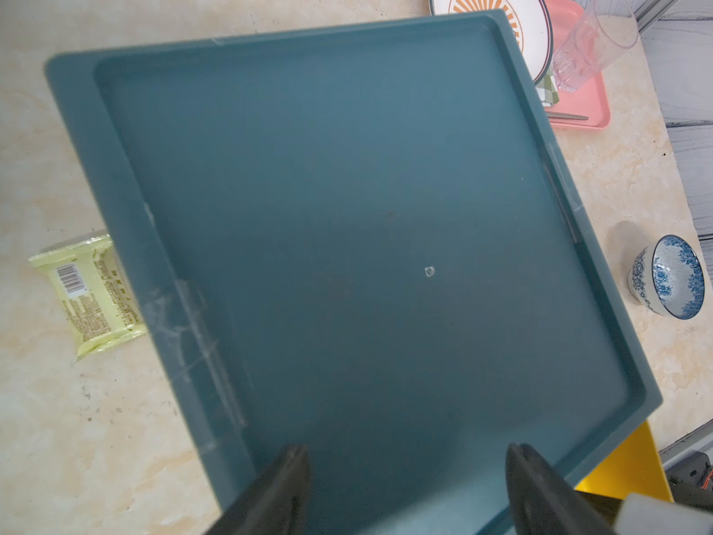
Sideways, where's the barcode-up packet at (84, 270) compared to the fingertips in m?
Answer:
0.260 left
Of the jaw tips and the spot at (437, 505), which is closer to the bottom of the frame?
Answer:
the spot at (437, 505)
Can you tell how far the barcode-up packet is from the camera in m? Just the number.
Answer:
0.247
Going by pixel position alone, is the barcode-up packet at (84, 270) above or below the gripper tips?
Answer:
above
